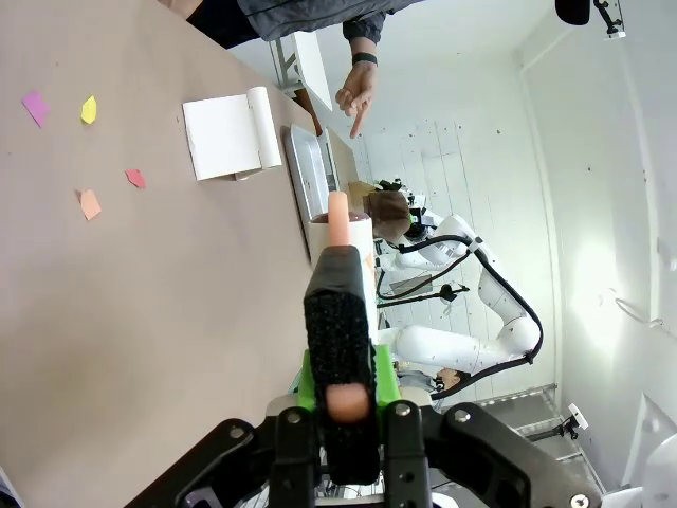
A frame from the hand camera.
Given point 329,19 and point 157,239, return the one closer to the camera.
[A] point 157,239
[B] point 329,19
A
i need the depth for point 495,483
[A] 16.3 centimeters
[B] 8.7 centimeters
B
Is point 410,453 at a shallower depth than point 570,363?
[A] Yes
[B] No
A
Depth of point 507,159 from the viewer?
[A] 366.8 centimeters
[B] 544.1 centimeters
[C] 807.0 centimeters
A
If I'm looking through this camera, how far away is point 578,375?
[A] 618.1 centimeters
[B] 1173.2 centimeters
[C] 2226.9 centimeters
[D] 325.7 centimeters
D
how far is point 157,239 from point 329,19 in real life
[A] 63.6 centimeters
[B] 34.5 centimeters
A
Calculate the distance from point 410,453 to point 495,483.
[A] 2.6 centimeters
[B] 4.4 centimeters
A
